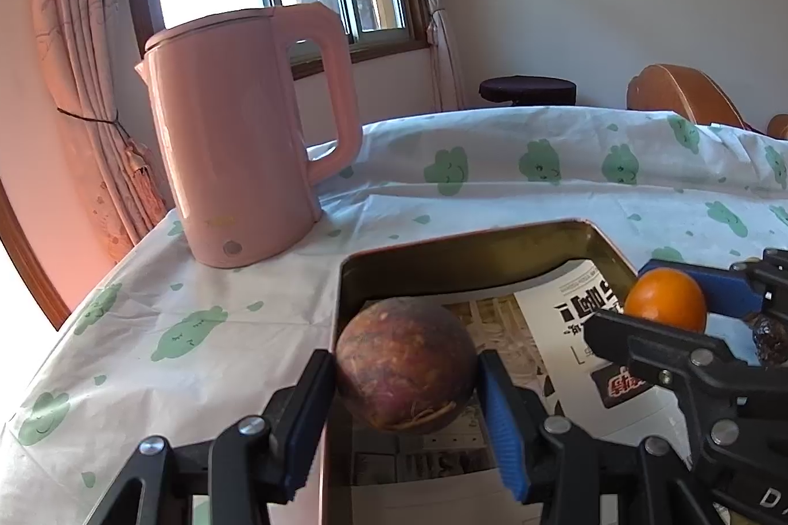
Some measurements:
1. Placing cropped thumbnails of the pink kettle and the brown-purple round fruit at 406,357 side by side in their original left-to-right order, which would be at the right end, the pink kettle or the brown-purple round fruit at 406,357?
the brown-purple round fruit
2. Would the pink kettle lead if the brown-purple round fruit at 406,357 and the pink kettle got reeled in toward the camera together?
no
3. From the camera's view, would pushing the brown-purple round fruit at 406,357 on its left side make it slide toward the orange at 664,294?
yes
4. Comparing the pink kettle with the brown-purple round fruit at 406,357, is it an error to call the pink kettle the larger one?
no
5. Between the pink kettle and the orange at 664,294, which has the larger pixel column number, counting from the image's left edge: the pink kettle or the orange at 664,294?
the orange
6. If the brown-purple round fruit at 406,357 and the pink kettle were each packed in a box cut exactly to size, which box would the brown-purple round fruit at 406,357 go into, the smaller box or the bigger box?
the smaller box
